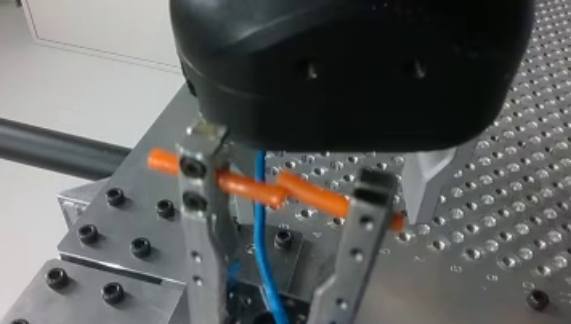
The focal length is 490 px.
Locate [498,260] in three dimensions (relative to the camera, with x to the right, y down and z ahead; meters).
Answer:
(0.124, 0.057, 0.280)

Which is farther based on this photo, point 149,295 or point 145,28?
point 145,28

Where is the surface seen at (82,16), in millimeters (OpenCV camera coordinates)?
(-666, -476, 1644)

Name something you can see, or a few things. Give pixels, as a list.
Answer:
- orange band (305,196)
- cable (262,218)

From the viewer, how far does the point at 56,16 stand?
5.489ft

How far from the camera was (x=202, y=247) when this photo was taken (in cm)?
8.3

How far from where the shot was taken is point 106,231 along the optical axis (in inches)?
10.78

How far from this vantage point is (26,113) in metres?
1.485

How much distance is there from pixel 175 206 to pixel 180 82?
4.708ft

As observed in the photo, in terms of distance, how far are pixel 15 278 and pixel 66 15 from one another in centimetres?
93.6

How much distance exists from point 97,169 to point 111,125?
1174mm

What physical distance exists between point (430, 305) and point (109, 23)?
63.44 inches

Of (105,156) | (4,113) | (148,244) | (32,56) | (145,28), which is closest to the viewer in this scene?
(148,244)

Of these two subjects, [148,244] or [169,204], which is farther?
[169,204]

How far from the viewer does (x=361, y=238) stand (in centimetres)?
7.0

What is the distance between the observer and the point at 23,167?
1353 millimetres

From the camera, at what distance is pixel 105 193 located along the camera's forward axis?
295mm

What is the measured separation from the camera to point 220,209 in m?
0.081
